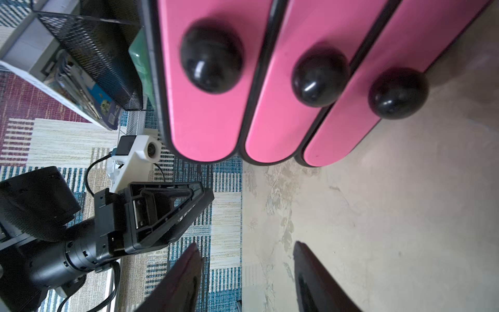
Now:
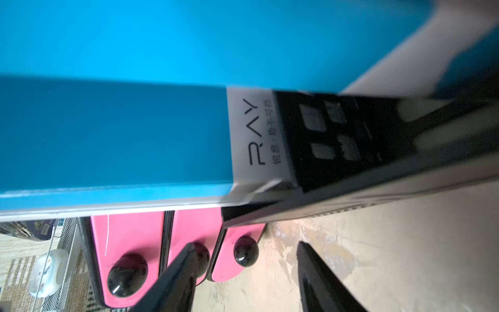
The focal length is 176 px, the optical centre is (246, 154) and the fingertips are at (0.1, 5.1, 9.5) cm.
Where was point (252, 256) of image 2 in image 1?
[413, 99]
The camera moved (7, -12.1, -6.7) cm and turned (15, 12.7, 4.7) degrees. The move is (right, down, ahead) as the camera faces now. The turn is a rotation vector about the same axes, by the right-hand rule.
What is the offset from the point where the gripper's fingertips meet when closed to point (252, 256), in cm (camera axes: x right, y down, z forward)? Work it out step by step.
Same point in image 1: (413, 99)
Lens distortion: small
Corrected for the turn = (413, 99) rotated by (-15, -12.7, -4.7) degrees = (343, 142)
Shift in y = 142 - 256 = -114 px
Pixels from centre = 142 - 154 = -12 px
Depth = (focal length * move down - pixels from centre * move ahead) / shift = (176 * (-12.1) - (-12) * (-6.7)) / (-114) = (-2129.6 - 80.4) / (-114) = -2210 / (-114) = 19.4 cm
Right of the camera ~ 0.7 cm
Down from the camera ~ 10.5 cm
Offset = (right, down, depth) - fingertips = (0.7, 10.5, 19.4) - (0.1, 5.1, 9.5) = (0.6, 5.4, 9.9) cm
Between the fingers? no
